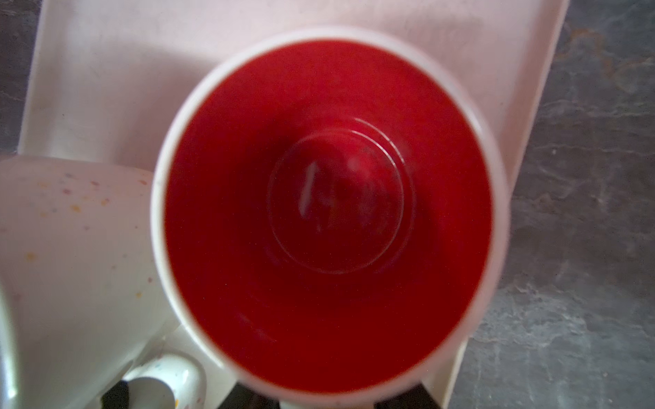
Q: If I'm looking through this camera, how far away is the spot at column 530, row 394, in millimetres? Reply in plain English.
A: The range from the camera to the spot at column 530, row 394 is 138 millimetres.
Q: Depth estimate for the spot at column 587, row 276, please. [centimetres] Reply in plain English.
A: The spot at column 587, row 276 lies at roughly 13.1 centimetres from the camera.
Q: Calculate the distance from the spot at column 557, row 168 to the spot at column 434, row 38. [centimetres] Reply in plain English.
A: distance from the spot at column 557, row 168 to the spot at column 434, row 38 is roughly 9.4 centimetres
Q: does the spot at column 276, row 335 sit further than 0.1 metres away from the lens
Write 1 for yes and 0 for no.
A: 0
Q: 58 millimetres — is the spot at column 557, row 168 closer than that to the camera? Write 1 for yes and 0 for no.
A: 0
